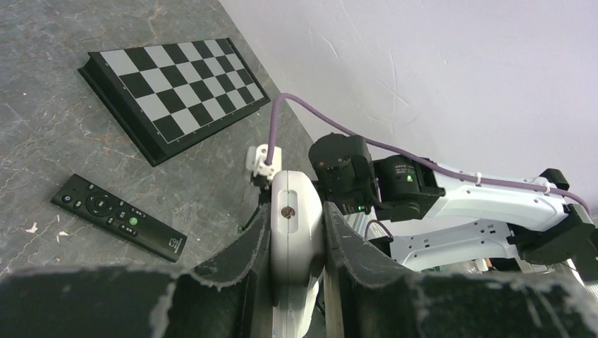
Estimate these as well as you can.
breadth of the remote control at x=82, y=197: 4 cm
